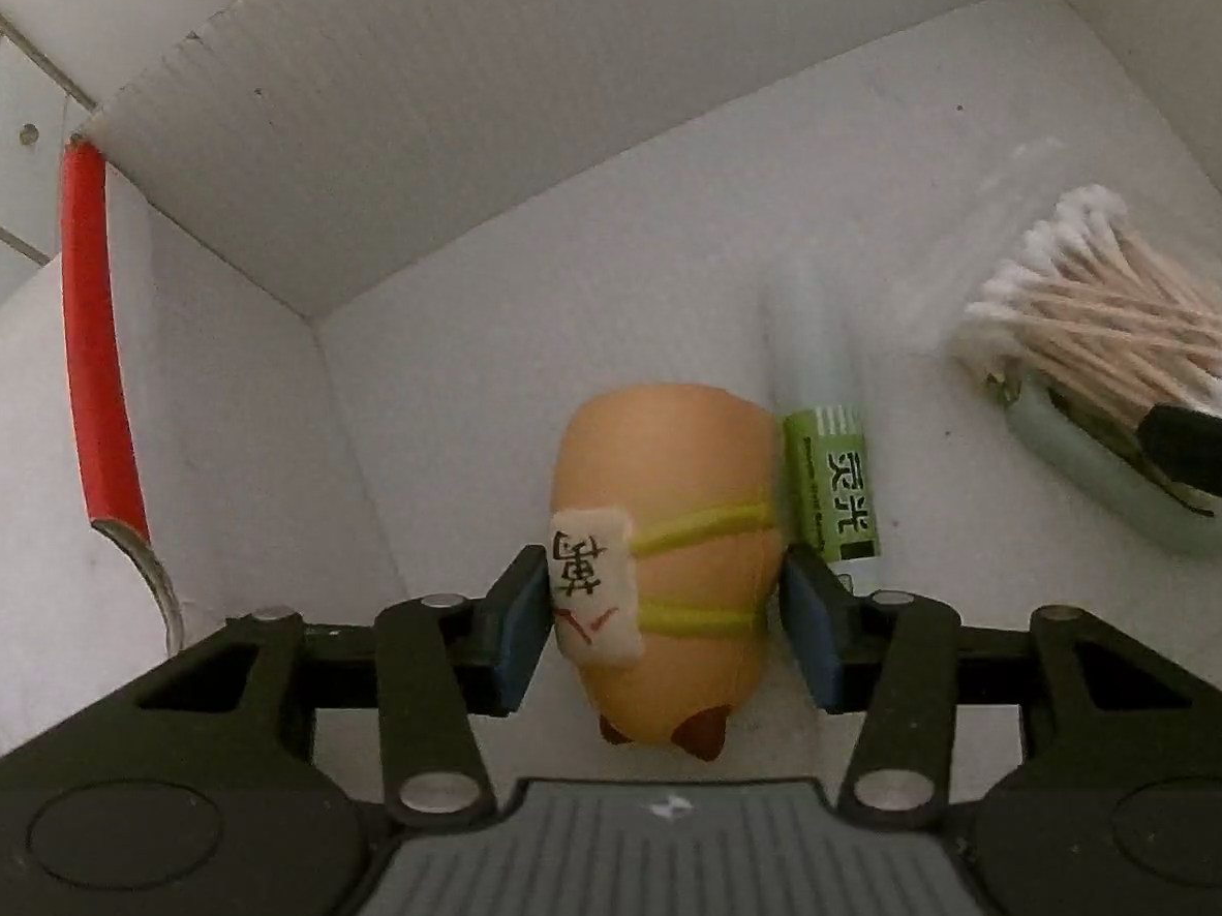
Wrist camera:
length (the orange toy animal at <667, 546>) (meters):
0.068
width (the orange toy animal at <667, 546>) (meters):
0.042
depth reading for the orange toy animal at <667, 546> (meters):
0.134
